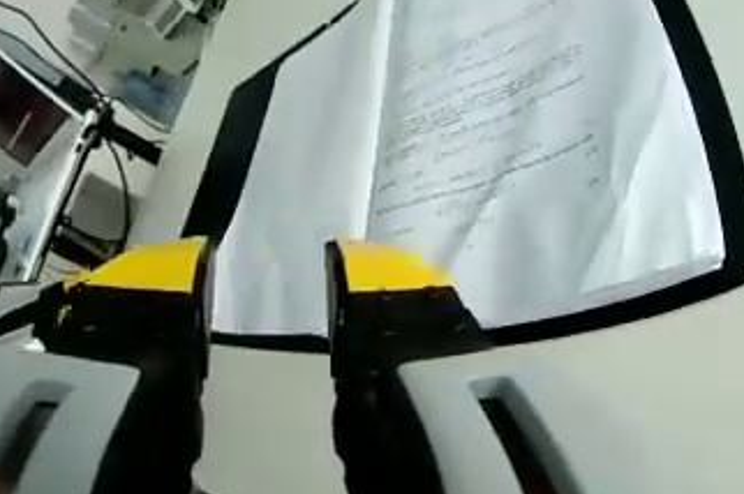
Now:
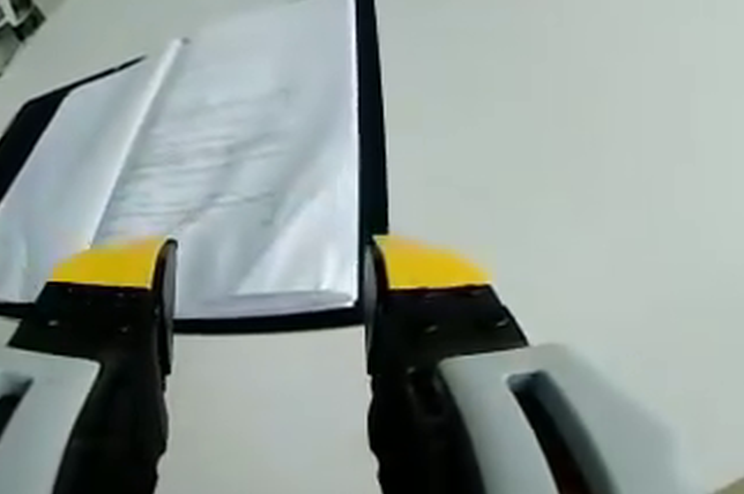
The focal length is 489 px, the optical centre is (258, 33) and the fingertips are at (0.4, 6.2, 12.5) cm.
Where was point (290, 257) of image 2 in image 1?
[644, 219]
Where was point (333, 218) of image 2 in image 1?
[679, 153]
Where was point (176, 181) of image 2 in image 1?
[454, 147]
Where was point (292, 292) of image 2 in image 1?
[659, 267]
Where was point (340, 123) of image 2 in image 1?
[642, 19]
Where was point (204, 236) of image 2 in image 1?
[514, 213]
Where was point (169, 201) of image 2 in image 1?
[453, 176]
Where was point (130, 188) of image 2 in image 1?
[396, 169]
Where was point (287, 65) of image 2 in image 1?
out of view
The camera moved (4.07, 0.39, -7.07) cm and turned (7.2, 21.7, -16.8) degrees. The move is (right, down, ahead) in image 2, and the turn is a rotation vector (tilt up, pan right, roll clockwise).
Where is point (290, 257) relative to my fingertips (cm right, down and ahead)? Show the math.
In image 1: (644, 219)
Lens distortion: too large to triangulate
Estimated depth ≈ 21.7 cm
Right of the camera ≈ 1.6 cm
Down from the camera ≈ 10.8 cm
Offset = (right, down, depth) − fingertips = (1.6, 10.8, 21.7) − (0.4, 6.2, 12.5) = (1.2, 4.6, 9.2) cm
Is that point where the fingertips would close? no
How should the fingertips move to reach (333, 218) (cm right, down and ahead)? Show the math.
In image 1: (679, 153)
Lens distortion: too large to triangulate
Estimated depth ≈ 23.0 cm
Right of the camera ≈ 3.8 cm
Down from the camera ≈ 9.2 cm
Offset = (right, down, depth) − fingertips = (3.8, 9.2, 23.0) − (0.4, 6.2, 12.5) = (3.4, 3.0, 10.5) cm
Is that point where the fingertips would close? no
